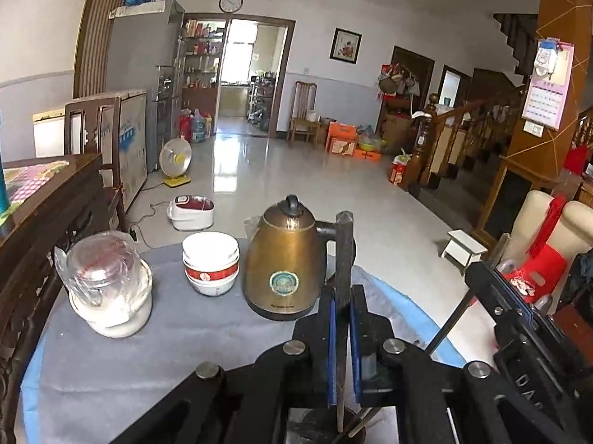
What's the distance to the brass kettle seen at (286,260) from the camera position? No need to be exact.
47 cm.
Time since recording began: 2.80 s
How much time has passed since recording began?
2.80 s have passed since recording began.
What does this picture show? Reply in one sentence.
A black gripper reaches over a cloth-covered table holding a kettle, stacked bowls and a plastic-wrapped container, with a home interior behind it.
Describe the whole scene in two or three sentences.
A table with a grey cover stands in the foreground, with a gold-brown kettle, stacked white bowls and a plastic-wrapped container on it. Behind it is a room with a shiny pale floor, a fan, a wooden chair and a doorway with shelves beside it. A staircase with a wooden banister rises on the right.
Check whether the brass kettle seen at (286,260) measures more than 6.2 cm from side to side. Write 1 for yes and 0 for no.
1
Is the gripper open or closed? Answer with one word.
Closed
